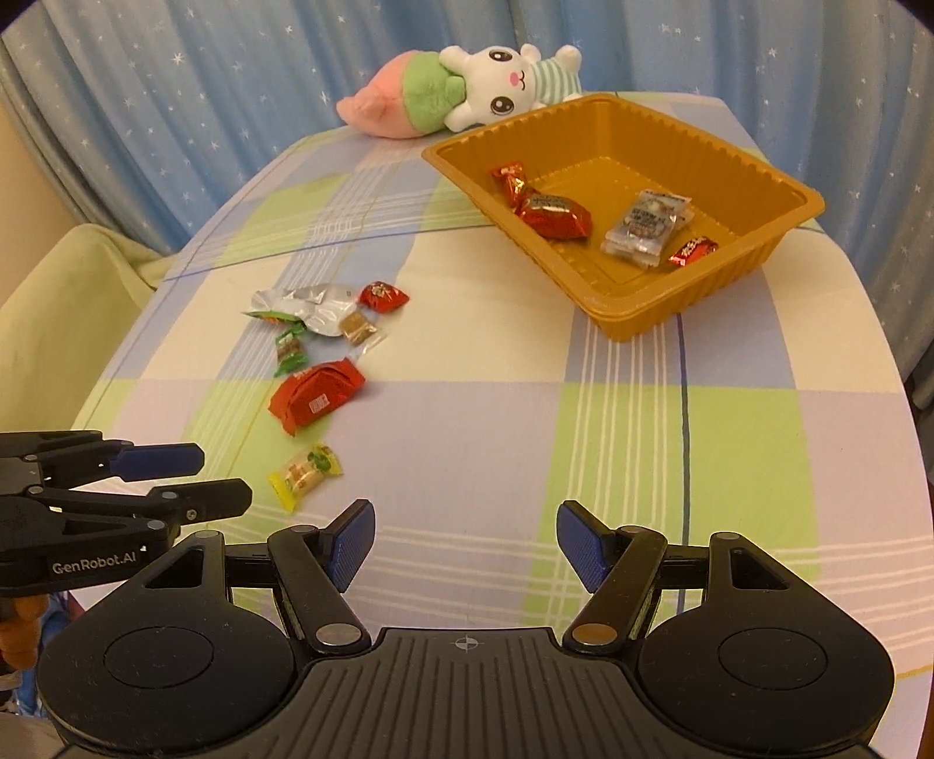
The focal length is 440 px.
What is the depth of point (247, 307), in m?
0.40
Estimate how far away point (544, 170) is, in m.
0.39
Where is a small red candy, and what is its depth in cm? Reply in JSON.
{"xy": [380, 296], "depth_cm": 32.3}
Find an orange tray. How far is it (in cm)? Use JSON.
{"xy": [595, 151], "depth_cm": 38.7}
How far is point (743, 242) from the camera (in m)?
0.20
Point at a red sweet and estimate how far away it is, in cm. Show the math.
Pixel: (316, 391)
Opposite edges: (303, 372), (329, 413)
Size in pixels = sqrt((329 - 303)**2 + (413 - 372)**2) = 49 px
Physical size ~ 3.3 cm
Distance from the camera = focal length * physical size / size in pixels = 440 * 3.3 / 49 = 29.6 cm
